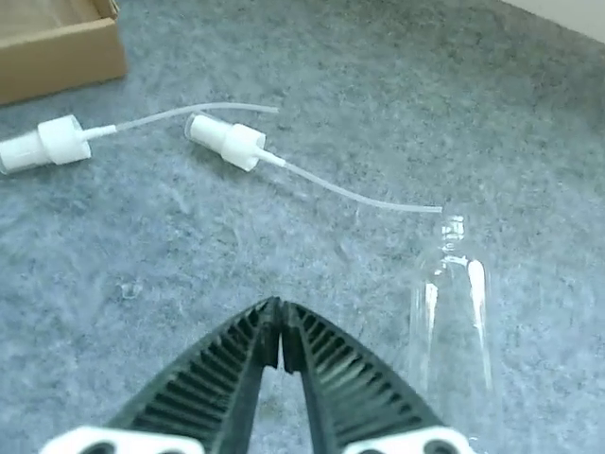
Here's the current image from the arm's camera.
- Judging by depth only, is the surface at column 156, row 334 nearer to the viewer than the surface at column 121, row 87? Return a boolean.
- true
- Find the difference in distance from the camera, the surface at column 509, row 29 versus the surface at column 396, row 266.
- 100 mm
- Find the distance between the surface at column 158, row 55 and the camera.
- 270 mm
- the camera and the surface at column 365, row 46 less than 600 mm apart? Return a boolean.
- true
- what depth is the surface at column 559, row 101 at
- 320 mm
